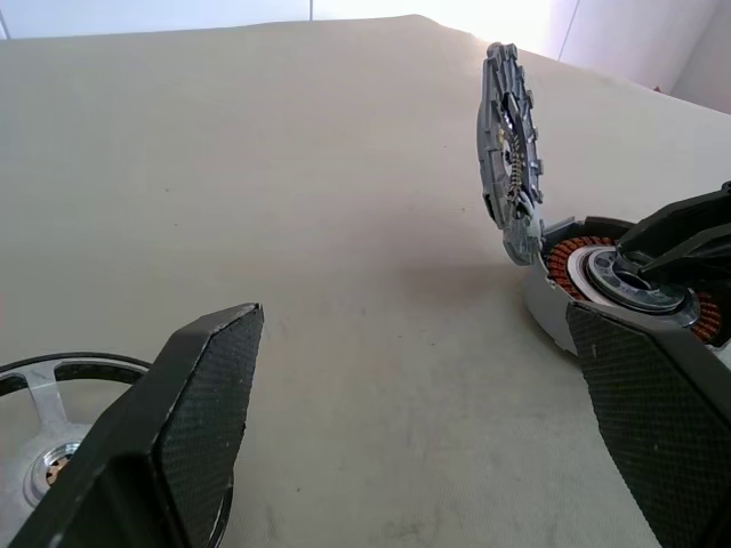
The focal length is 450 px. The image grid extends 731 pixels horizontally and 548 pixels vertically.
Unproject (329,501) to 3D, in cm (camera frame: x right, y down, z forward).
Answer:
(-1.3, 7.3, 14.5)

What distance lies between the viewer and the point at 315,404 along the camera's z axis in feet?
0.56

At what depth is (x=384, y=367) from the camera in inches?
7.46

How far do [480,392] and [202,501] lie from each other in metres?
0.14

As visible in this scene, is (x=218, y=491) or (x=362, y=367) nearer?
(x=218, y=491)

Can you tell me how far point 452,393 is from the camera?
183 mm

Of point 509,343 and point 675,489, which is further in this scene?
point 509,343

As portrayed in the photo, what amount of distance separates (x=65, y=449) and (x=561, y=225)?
0.23m

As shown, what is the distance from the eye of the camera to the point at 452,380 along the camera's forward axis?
18.7 cm

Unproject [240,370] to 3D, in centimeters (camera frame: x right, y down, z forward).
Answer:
(-2.6, 1.9, 8.9)

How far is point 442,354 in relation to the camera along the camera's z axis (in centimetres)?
19.8

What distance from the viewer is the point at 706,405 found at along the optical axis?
0.06 metres

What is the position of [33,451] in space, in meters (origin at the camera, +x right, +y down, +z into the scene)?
(-0.106, 0.055, 0.138)

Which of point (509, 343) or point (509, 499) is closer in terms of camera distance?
point (509, 499)

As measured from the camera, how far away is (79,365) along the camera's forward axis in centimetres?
15.0

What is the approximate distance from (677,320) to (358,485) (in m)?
0.15

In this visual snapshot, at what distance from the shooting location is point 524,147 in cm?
20.2

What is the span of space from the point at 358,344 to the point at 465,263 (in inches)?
3.42

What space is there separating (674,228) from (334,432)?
18.0 cm

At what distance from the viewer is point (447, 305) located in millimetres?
223

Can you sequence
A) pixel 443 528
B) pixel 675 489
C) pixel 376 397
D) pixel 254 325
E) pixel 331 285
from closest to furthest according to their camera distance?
pixel 675 489
pixel 254 325
pixel 443 528
pixel 376 397
pixel 331 285

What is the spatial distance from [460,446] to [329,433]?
4.8cm

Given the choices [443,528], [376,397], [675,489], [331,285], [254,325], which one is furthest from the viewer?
[331,285]
